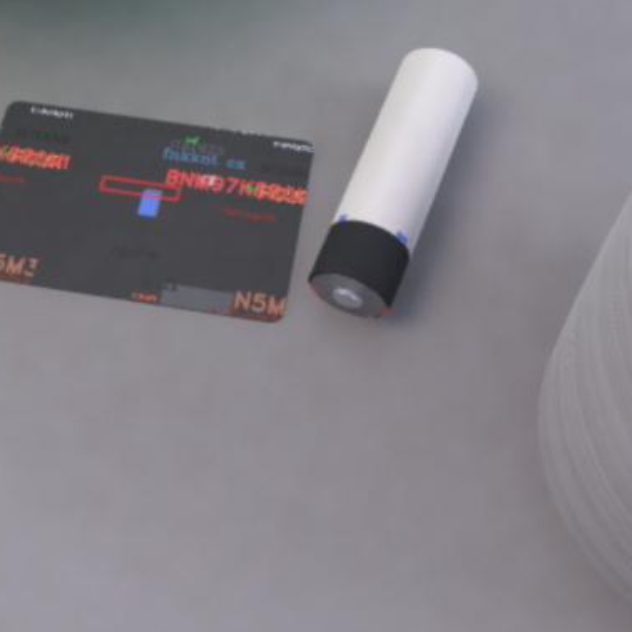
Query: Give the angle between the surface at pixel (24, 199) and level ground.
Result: approximately 0°
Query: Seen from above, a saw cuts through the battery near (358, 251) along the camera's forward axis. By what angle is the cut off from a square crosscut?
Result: approximately 69°
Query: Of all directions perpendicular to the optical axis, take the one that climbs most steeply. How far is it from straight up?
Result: approximately 67°
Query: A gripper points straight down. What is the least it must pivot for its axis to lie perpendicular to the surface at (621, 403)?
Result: approximately 87°
